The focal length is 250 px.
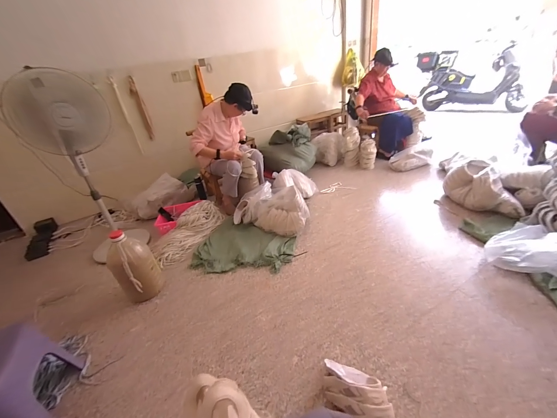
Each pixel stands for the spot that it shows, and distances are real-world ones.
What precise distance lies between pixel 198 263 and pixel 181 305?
261 mm

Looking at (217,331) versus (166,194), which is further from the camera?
(166,194)

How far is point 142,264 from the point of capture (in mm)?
1192

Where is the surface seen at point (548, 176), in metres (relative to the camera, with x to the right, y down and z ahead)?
(1.535, -0.184, 1.394)

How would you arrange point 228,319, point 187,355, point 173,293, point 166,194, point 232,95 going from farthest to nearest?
1. point 166,194
2. point 232,95
3. point 173,293
4. point 228,319
5. point 187,355

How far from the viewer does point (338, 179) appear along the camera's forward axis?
2.345 meters

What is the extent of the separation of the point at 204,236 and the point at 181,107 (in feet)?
3.965

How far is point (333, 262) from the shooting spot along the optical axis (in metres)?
1.371

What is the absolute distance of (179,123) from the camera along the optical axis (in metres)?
2.189

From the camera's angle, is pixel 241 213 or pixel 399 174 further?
pixel 399 174

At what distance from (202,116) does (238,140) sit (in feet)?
1.160

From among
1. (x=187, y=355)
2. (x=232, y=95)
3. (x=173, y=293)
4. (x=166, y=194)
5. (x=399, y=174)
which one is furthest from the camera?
(x=399, y=174)

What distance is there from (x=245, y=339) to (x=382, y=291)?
0.671 m

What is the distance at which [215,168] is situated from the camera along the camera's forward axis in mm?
1787

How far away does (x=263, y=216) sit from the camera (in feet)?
5.570

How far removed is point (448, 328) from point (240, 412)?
93.2 cm

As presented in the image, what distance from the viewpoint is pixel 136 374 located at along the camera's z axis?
3.209ft

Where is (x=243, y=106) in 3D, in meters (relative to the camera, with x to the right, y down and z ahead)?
(-0.250, -0.738, 1.758)

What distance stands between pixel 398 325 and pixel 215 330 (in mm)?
800

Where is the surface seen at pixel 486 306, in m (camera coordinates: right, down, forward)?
(0.883, 0.413, 1.040)

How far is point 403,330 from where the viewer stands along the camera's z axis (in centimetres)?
100.2

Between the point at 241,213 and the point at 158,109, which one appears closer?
the point at 241,213

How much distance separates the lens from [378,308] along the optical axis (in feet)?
3.628
